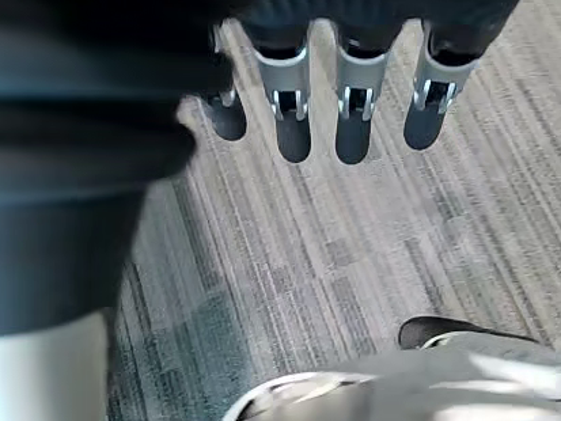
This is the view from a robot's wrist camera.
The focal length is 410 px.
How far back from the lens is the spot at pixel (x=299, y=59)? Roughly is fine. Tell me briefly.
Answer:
Approximately 5 inches.
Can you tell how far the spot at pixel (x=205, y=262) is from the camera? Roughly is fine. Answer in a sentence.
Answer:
It's about 24 inches away.
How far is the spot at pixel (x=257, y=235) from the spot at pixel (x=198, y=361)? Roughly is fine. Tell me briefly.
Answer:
Around 8 inches, point to point.
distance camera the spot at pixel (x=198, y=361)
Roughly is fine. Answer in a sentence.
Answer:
The depth is 22 inches.
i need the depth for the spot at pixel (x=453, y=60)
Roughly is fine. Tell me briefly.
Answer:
Looks like 5 inches.
